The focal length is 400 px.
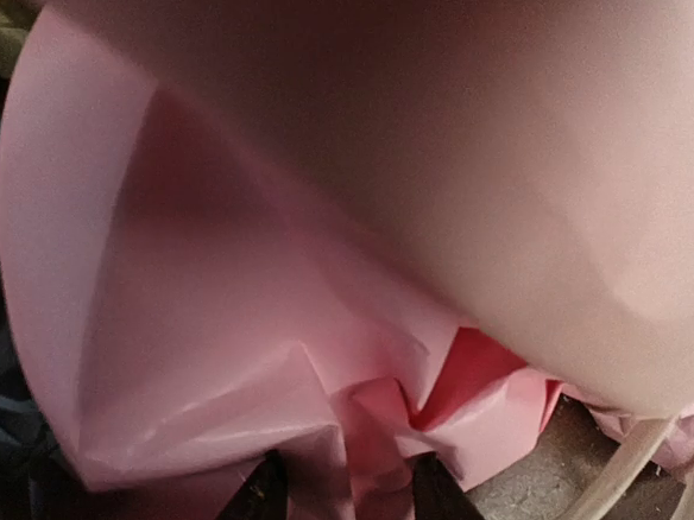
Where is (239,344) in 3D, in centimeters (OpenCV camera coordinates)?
(-2.2, 1.8, 7.9)

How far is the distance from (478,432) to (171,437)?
0.235ft

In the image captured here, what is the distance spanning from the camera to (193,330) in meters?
0.075

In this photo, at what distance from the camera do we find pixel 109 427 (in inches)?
2.71

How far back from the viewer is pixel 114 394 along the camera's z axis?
2.73 inches

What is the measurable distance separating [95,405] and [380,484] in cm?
6.7

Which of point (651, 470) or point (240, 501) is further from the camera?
point (651, 470)

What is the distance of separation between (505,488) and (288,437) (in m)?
0.092

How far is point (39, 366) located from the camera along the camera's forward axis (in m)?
0.064

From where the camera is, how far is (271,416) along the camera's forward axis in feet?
0.266

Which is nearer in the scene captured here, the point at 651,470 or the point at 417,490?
the point at 417,490

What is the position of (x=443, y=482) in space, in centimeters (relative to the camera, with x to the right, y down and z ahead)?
(2.1, 4.8, 7.5)

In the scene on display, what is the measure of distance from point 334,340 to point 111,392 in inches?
1.97

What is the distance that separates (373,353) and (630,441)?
78mm

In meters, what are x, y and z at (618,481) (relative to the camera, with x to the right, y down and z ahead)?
(0.074, 0.060, 0.080)

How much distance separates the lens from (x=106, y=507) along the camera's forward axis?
3.15 inches

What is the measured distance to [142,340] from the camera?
0.071 metres

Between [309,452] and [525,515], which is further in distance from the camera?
[525,515]

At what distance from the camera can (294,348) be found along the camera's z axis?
0.085 meters

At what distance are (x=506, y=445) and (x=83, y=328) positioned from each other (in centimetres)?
10.5

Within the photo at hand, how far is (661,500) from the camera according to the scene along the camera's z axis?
121mm
